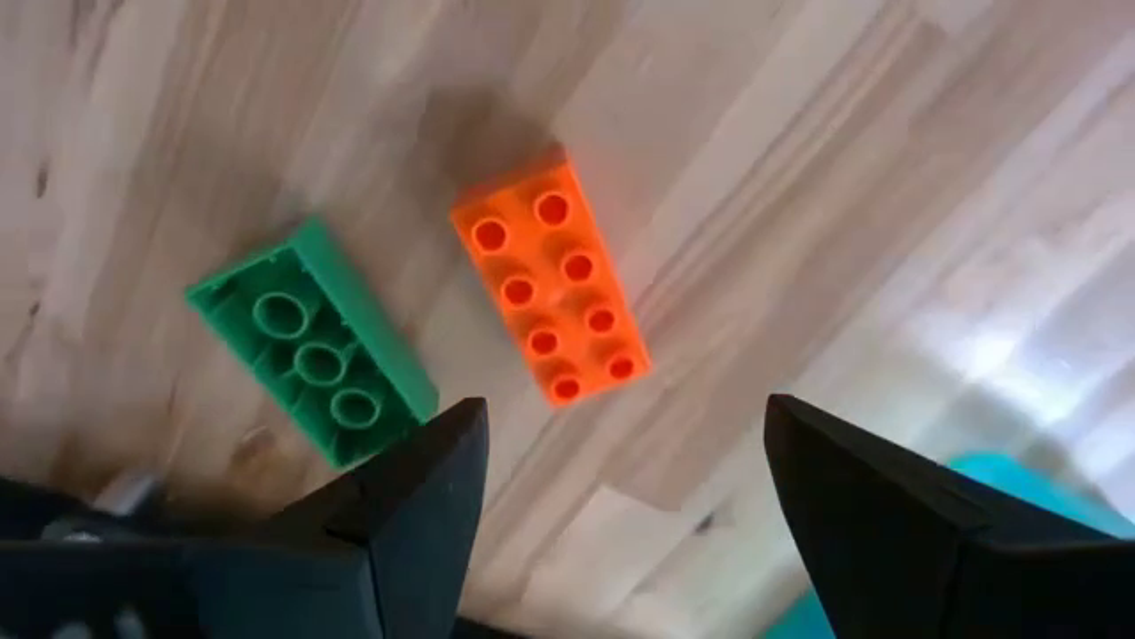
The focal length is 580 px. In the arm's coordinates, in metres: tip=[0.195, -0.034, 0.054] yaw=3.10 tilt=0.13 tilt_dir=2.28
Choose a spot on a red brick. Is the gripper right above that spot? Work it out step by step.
Red brick: pixel (552, 281)
Spot straight below the gripper: (605, 324)
Gap right in the picture ≈ -0.013 m
Gap up in the picture ≈ 0.011 m
Picture right, in the arm's axes = (cos(yaw), sin(yaw)) = (cos(3.10), sin(3.10)) = (-0.999, 0.042)
Picture up, in the arm's axes = (-sin(yaw), cos(yaw)) = (-0.042, -0.999)
Move = gap right × picture right + gap up × picture up = -0.013 × (-0.999, 0.042) + 0.011 × (-0.042, -0.999) = (0.013, -0.012) m
Goal = tip + move = (0.195, -0.034) + (0.013, -0.012) = (0.208, -0.046) m
Distance to move = √(0.013² + (-0.012)²) = 0.018 m
Lined up (within 0.02 m)? 0.018 < 0.02, so yes
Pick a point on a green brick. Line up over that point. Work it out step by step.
Green brick: pixel (313, 347)
Spot straight below the gripper: (605, 324)
Gap right in the picture ≈ -0.076 m
Gap up in the picture ≈ -0.007 m
Picture right, in the arm's axes = (cos(yaw), sin(yaw)) = (cos(3.10), sin(3.10)) = (-0.999, 0.042)
Picture up, in the arm's axes = (-sin(yaw), cos(yaw)) = (-0.042, -0.999)
Move = gap right × picture right + gap up × picture up = -0.076 × (-0.999, 0.042) + (-0.007) × (-0.042, -0.999) = (0.076, 0.004) m
Goal = tip + move = (0.195, -0.034) + (0.076, 0.004) = (0.271, -0.030) m
Distance to move = √(0.076² + 0.004²) = 0.076 m
Lined up before moving (within 0.02 m)? 0.076 ≥ 0.02, so no
